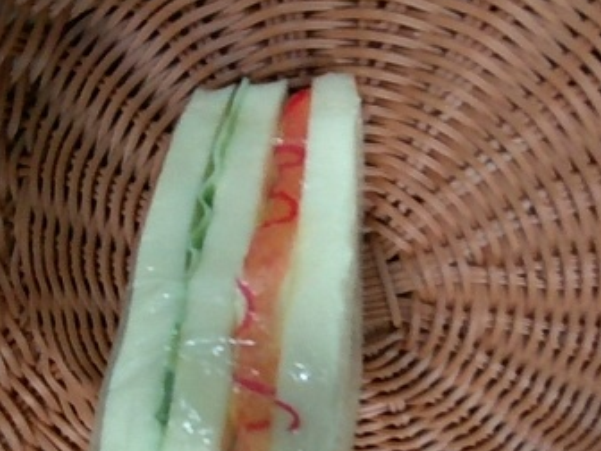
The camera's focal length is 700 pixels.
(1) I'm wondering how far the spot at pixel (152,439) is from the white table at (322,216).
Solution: I can't tell, because I don't see any white table.
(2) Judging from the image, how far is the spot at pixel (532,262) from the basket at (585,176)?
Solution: Around 1.2 inches, point to point.
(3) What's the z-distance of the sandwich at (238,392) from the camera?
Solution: Looks like 5.7 inches.
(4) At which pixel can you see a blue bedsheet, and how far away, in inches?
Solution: I can't find the blue bedsheet in this picture.
